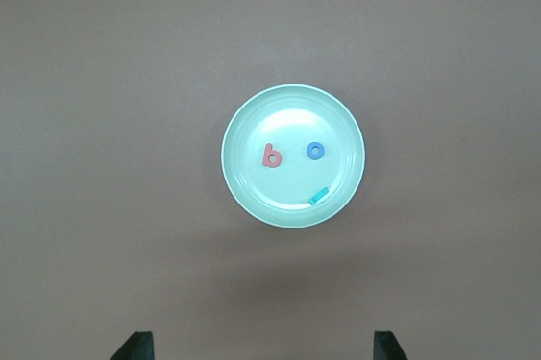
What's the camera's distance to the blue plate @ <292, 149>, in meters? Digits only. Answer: 0.53
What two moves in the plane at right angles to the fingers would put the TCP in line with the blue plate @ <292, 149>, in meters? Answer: 0.02 right; 0.10 up
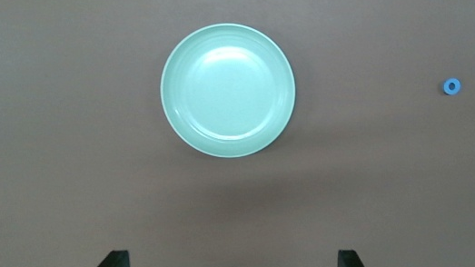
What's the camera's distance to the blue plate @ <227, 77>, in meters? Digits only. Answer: 0.53
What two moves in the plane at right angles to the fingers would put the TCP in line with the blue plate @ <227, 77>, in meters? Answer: 0.04 left; 0.10 up
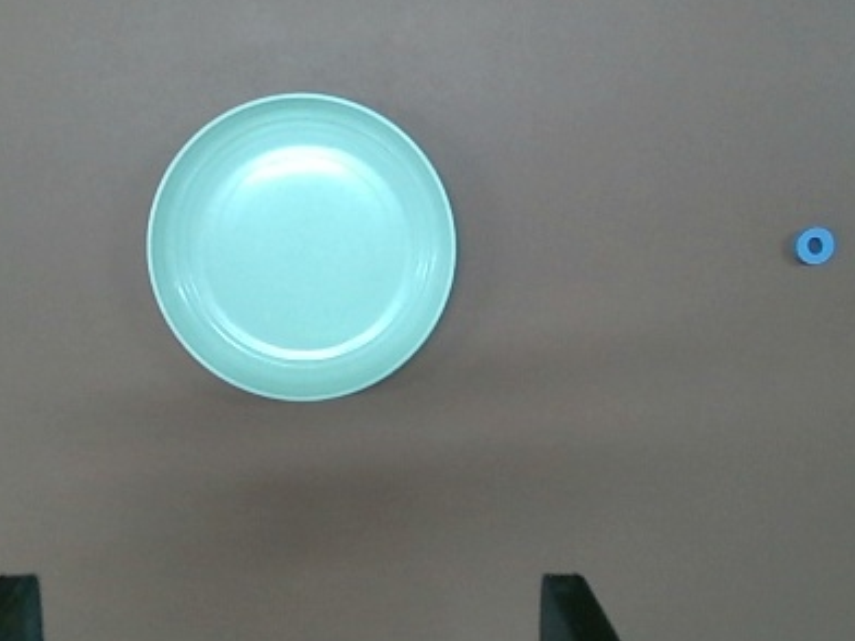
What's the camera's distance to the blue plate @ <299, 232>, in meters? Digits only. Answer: 0.56
